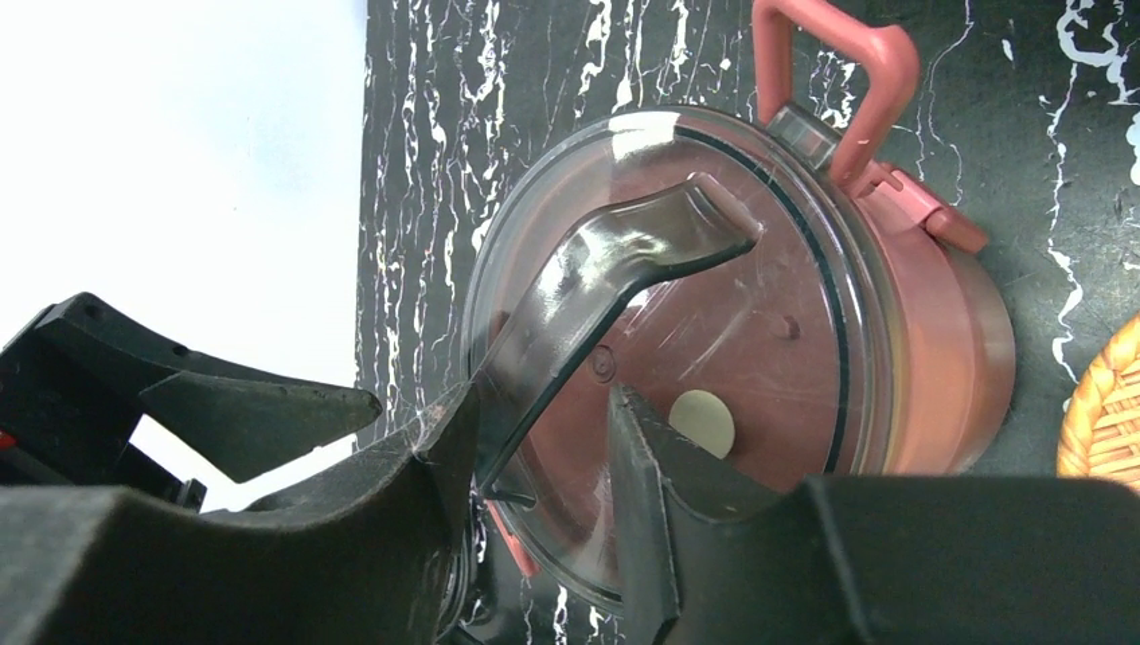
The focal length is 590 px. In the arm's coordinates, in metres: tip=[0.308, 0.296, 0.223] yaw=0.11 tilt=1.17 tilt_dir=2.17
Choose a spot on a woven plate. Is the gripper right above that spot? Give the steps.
Woven plate: pixel (1098, 450)
Spot straight below the gripper: (540, 397)
Gap right in the image ≈ 0.089 m
Gap up in the image ≈ -0.024 m
Image right, in the arm's axes = (cos(yaw), sin(yaw)) = (cos(0.11), sin(0.11)) = (0.994, 0.110)
Image up, in the arm's axes = (-sin(yaw), cos(yaw)) = (-0.110, 0.994)
Move = gap right * image right + gap up * image up = 0.089 * (0.994, 0.110) + (-0.024) * (-0.110, 0.994) = (0.091, -0.014) m
New position = tip + move = (0.308, 0.296) + (0.091, -0.014) = (0.399, 0.282) m
Length of the move = sqrt(0.091^2 + (-0.014)^2) = 0.092 m
Lined up (within 0.02 m)? 0.092 >= 0.02, so no
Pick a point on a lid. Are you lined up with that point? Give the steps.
Lid: pixel (749, 346)
Spot straight below the gripper: (540, 397)
Gap right in the image ≈ 0.041 m
Gap up in the image ≈ 0.012 m
Image right, in the arm's axes = (cos(yaw), sin(yaw)) = (cos(0.11), sin(0.11)) = (0.994, 0.110)
Image up, in the arm's axes = (-sin(yaw), cos(yaw)) = (-0.110, 0.994)
Move = gap right * image right + gap up * image up = 0.041 * (0.994, 0.110) + 0.012 * (-0.110, 0.994) = (0.039, 0.016) m
New position = tip + move = (0.308, 0.296) + (0.039, 0.016) = (0.347, 0.312) m
Length of the move = sqrt(0.039^2 + 0.016^2) = 0.042 m
Lined up (within 0.02 m)? 0.042 >= 0.02, so no
